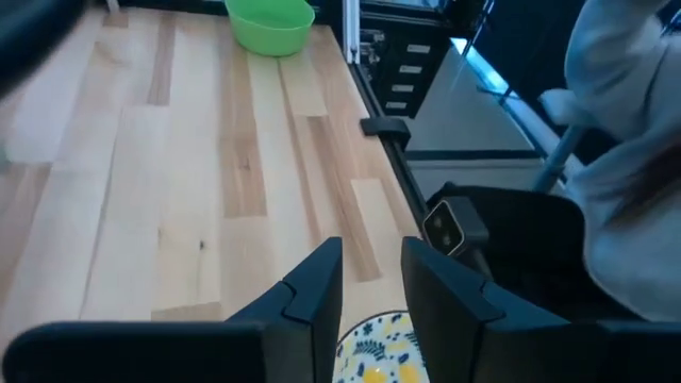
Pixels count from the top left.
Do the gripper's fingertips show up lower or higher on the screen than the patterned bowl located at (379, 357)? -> The gripper's fingertips are higher in the picture.
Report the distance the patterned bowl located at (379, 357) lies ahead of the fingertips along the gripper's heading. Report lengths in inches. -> 3.2 in in the pointing direction.
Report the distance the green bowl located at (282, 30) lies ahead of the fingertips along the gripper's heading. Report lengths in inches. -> 15.4 in in the pointing direction.
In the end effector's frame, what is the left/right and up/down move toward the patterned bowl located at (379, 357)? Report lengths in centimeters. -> The sideways and vertical offset from the gripper's axis to the patterned bowl located at (379, 357) is 1.4 cm to the right and 12.5 cm down.
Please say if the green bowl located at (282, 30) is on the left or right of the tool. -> Left for the green bowl located at (282, 30).
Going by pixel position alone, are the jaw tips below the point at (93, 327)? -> No.
